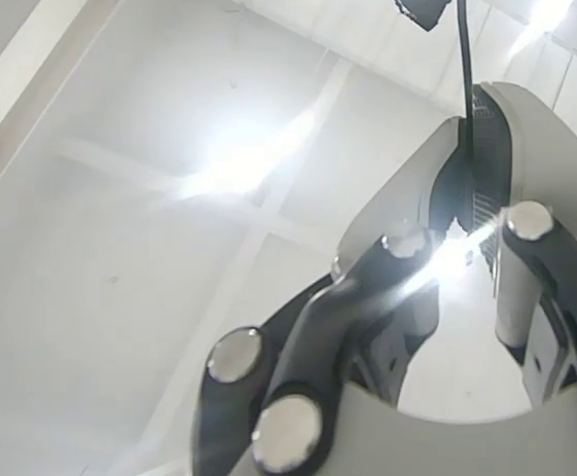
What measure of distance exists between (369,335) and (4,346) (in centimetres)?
575.7

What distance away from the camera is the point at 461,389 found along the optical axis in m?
4.69

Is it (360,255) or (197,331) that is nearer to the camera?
(360,255)

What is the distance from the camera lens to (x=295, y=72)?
5.21m

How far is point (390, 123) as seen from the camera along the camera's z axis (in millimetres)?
5232

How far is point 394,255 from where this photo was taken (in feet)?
0.29

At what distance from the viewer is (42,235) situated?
5.22 m

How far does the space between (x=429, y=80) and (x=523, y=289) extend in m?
5.54

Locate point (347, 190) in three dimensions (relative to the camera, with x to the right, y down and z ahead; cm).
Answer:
(63.6, -51.6, 545.0)

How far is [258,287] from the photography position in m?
5.57

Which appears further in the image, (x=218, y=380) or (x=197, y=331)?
(x=197, y=331)

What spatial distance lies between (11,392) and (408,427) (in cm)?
586.7

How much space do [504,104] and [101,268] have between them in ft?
17.75

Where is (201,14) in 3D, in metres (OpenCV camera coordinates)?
(-0.956, -2.354, 5.122)

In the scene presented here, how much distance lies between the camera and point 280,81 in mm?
5242

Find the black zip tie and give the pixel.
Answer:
(467, 56)

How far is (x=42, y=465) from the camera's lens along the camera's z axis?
18.197 ft

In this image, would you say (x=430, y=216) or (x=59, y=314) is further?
(x=59, y=314)
